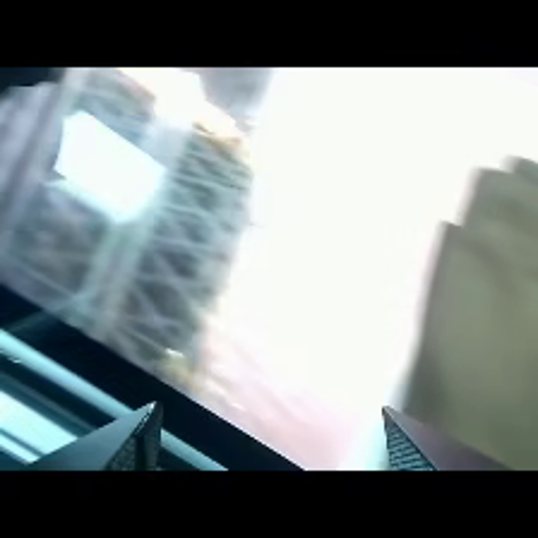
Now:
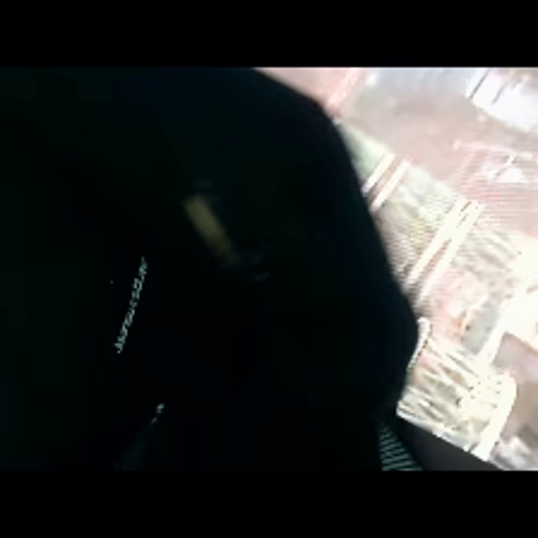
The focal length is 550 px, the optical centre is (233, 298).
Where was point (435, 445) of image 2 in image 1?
on the gripper
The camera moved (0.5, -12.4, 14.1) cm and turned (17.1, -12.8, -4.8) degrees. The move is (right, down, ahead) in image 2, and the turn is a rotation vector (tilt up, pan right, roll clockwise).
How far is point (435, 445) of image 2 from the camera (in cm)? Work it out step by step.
Same point in image 1: it moves with the camera, so can't triangulate
Depth by eye: about 15.3 cm
